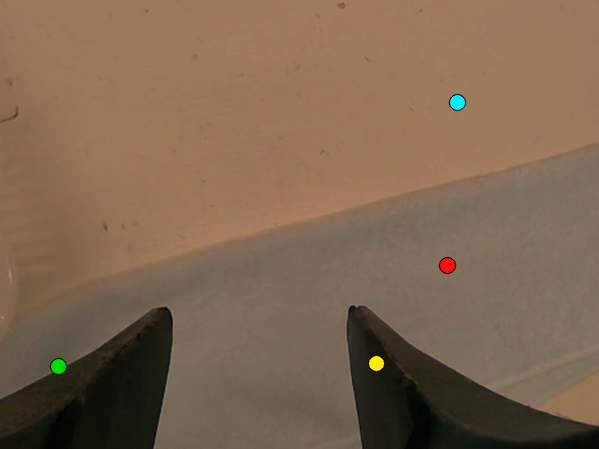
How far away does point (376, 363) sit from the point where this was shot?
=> 10.7 centimeters
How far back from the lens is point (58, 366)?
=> 28.6 centimeters
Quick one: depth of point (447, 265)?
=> 37.5 centimeters
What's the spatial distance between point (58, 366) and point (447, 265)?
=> 27.2 centimeters
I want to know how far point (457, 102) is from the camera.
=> 40.9 centimeters
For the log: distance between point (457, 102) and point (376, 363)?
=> 34.7 centimeters
